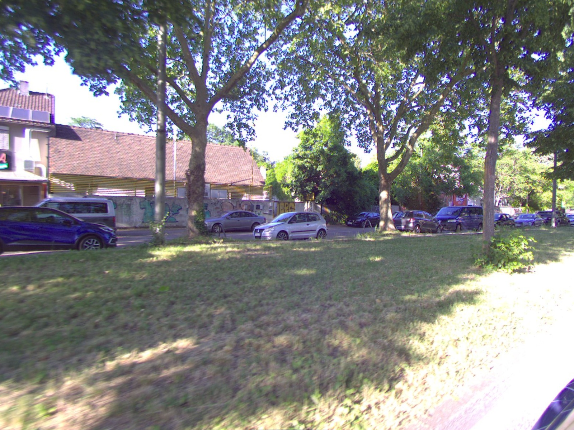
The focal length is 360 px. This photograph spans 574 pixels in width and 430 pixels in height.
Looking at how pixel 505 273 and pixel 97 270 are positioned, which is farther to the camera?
pixel 505 273

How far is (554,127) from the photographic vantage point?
630 inches

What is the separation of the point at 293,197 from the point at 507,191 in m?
41.4

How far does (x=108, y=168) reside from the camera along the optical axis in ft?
81.0

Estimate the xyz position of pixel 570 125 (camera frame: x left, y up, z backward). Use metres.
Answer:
(-12.15, 3.68, -15.07)

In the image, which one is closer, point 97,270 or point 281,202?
point 97,270

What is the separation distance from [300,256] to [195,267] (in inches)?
110

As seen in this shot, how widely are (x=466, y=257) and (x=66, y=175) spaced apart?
21.6 m

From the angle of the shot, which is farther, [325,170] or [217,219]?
[325,170]

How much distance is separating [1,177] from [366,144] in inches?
920

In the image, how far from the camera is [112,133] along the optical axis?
1083 inches

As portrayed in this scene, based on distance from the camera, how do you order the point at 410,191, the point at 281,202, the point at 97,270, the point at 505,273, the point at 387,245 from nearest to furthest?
the point at 97,270, the point at 505,273, the point at 387,245, the point at 281,202, the point at 410,191

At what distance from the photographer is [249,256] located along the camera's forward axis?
8.44 meters

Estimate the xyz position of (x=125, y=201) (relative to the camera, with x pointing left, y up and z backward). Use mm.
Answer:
(10462, 820, -23129)

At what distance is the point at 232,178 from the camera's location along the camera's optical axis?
29.7 metres

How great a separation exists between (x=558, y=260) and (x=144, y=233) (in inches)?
783

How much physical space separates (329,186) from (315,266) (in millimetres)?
23555

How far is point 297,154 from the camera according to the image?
1244 inches

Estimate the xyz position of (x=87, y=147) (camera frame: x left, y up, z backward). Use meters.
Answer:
(14.18, 4.65, -25.43)

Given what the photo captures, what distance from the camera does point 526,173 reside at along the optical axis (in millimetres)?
55436

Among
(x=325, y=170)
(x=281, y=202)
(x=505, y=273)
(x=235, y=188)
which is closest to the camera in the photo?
(x=505, y=273)

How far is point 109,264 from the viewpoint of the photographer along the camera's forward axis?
716cm

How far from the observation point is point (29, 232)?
10743 millimetres
